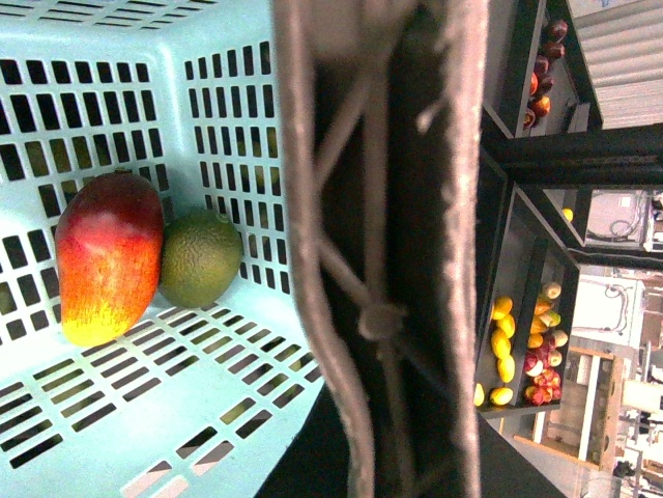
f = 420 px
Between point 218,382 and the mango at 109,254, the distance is 4 in.
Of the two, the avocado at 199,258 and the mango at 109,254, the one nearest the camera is the mango.
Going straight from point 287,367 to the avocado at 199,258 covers 4 in.
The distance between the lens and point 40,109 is 10 in.
